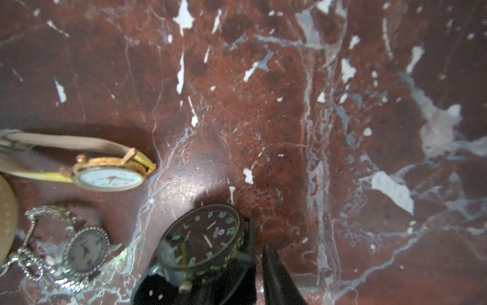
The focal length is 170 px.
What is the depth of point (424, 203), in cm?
8.7
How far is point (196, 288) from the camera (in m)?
0.07
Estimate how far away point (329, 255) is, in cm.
9.8
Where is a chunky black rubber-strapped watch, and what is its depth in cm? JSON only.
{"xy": [202, 266], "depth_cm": 6.7}
